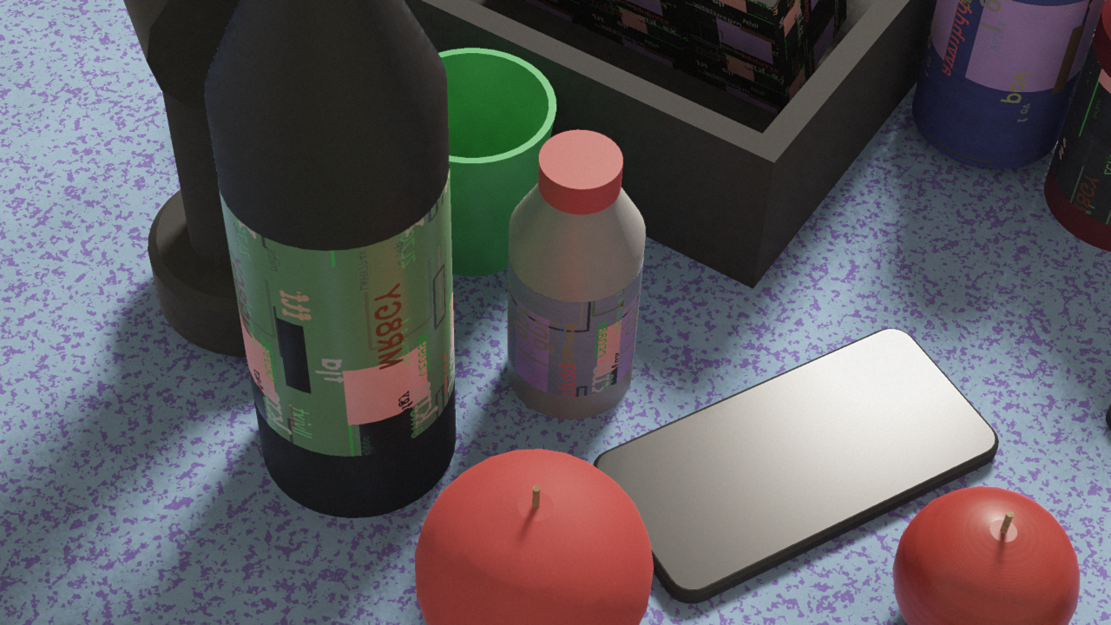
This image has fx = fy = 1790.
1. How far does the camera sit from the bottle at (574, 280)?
About 64.8cm.
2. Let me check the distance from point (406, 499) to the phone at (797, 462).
About 15.1cm.
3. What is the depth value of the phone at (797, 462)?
About 69.0cm.
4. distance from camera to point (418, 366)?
About 62.6cm.
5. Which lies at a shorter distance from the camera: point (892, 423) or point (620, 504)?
Point (620, 504).
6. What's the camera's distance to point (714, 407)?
About 70.7cm.
